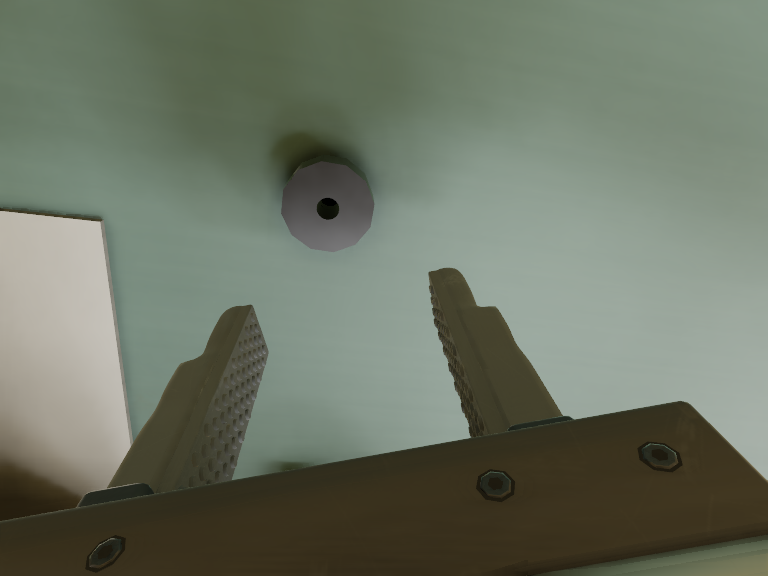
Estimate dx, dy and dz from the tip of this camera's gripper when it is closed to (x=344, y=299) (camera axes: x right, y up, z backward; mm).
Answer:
(-6, 3, -60)

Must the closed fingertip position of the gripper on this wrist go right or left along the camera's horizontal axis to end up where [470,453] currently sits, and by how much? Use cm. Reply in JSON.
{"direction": "right", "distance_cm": 2.5}

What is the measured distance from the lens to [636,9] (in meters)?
0.166

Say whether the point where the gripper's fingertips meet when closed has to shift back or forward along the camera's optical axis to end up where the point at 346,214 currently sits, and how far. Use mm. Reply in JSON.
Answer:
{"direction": "forward", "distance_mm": 22}

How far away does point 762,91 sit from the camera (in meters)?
0.182

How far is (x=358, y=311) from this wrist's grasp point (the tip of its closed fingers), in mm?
63

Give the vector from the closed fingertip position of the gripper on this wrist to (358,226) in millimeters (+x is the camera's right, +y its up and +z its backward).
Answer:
(3, 33, -25)

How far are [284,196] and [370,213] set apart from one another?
33mm

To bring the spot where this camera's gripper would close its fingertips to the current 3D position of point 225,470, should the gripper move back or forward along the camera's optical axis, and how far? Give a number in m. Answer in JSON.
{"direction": "back", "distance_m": 0.048}

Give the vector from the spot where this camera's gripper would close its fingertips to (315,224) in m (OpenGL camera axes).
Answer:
(-0.014, 0.033, -0.023)

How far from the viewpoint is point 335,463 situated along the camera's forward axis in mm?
64

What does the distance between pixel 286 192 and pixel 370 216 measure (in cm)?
3.3

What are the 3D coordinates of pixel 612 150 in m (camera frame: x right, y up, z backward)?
(0.096, 0.058, -0.189)

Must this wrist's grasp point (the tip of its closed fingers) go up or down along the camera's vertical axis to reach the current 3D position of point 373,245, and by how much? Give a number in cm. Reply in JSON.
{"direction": "up", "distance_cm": 2.7}

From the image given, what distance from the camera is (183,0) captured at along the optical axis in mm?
156

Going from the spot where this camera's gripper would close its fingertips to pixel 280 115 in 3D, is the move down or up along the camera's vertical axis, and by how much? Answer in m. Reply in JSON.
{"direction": "up", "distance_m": 0.076}

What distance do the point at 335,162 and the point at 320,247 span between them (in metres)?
0.034

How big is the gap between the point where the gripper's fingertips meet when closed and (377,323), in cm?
6.8

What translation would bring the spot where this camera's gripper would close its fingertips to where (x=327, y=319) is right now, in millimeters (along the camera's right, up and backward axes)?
(-14, -7, -64)

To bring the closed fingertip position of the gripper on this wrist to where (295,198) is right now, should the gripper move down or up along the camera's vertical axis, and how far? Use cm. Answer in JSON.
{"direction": "up", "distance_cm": 4.2}
